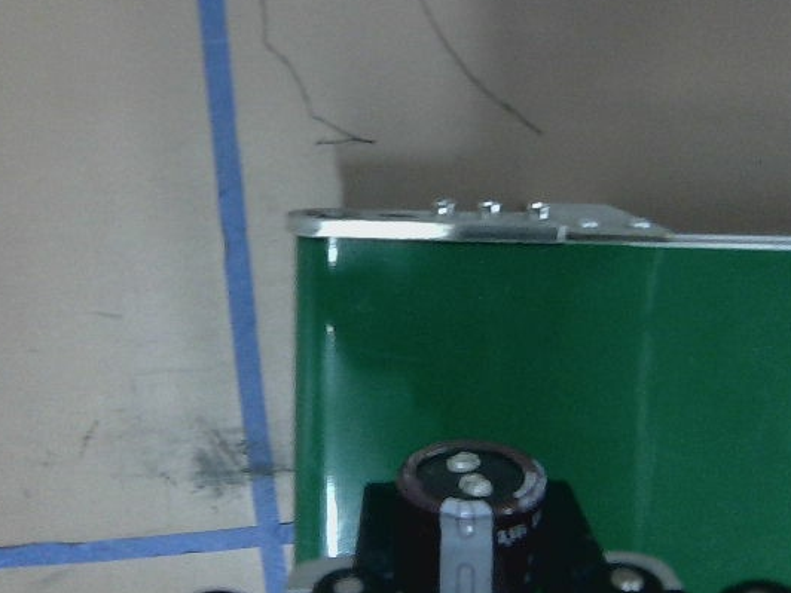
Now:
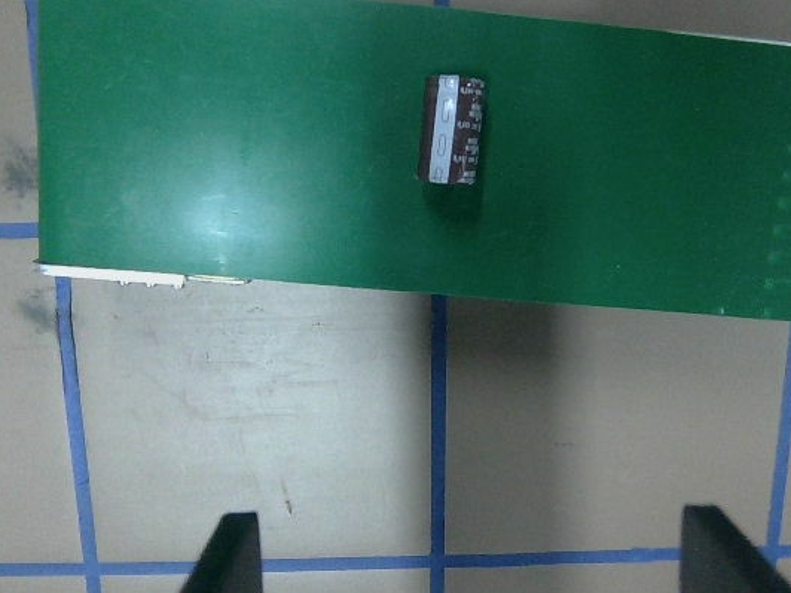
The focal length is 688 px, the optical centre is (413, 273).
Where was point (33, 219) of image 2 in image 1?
[236, 525]
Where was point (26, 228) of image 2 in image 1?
[225, 538]
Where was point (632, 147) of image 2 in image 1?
out of view
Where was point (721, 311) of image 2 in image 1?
out of view
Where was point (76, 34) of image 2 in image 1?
[370, 338]
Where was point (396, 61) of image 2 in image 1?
out of view
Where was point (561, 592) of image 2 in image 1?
out of view
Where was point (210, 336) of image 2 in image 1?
out of view
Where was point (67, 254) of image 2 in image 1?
out of view
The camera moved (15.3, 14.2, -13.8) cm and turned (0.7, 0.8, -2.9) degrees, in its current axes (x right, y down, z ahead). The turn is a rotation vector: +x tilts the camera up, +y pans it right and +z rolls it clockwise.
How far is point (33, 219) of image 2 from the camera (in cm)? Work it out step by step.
Same point in image 1: (236, 525)
Lens distortion: small
With the camera's turn undone = (236, 525) rotated by (-0.7, -0.8, 2.9) degrees = (212, 526)
Shift in y = 526 − 219 = 307 px
Pixels from centre = 526 − 273 = 253 px
Depth = (focal length × move down − pixels from centre × move ahead) ÷ shift = (688 × 14.2 − 253 × (-13.8)) ÷ 307 = (9769.6 − (-3491.4)) ÷ 307 = 13261 ÷ 307 = 43.2 cm
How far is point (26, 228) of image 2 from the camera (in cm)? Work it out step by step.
Same point in image 1: (225, 538)
Lens distortion: small
With the camera's turn undone = (225, 538) rotated by (-0.7, -0.8, 2.9) degrees = (200, 539)
Shift in y = 539 − 228 = 311 px
Pixels from centre = 539 − 273 = 266 px
Depth = (focal length × move down − pixels from centre × move ahead) ÷ shift = (688 × 14.2 − 266 × (-13.8)) ÷ 311 = (9769.6 − (-3670.8)) ÷ 311 = 13440.4 ÷ 311 = 43.2 cm
